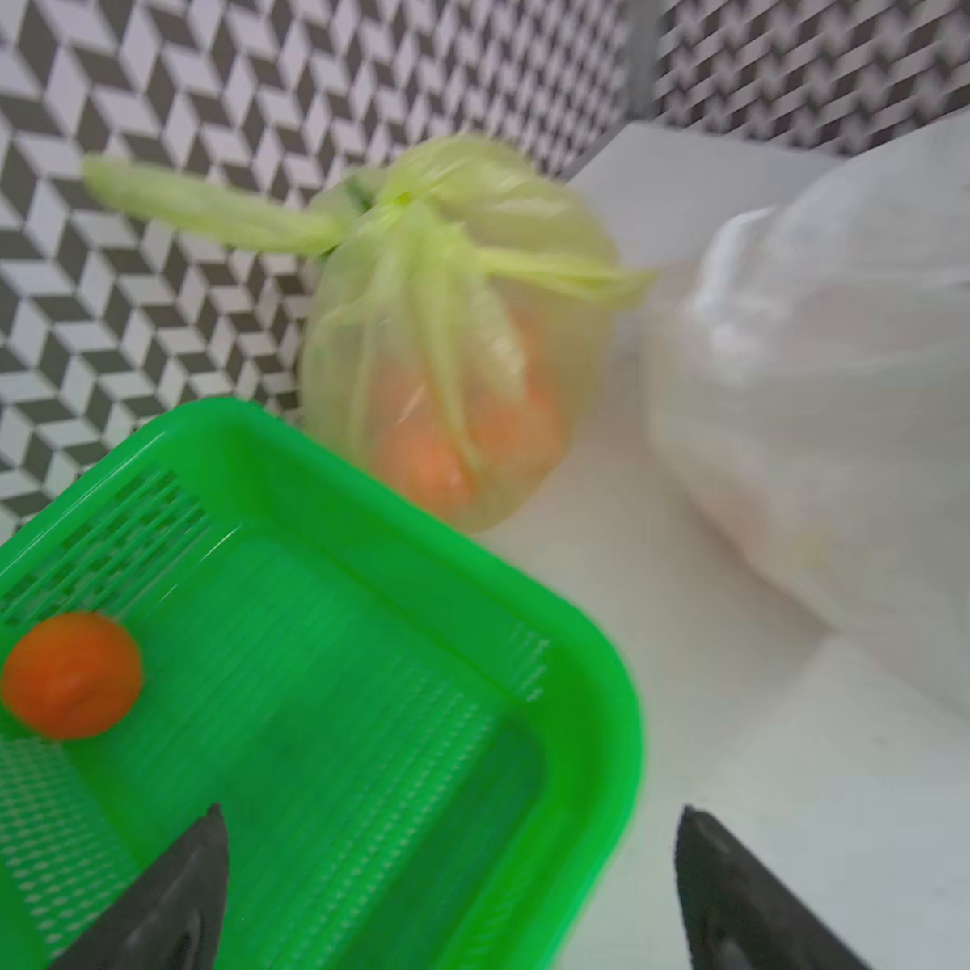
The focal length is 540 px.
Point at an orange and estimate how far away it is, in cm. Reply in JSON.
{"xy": [69, 689], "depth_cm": 32.0}
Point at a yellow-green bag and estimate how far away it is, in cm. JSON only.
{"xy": [473, 291], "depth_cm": 29.7}
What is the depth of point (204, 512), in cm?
41.2
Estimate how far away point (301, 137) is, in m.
0.398
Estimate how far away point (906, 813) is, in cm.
27.0
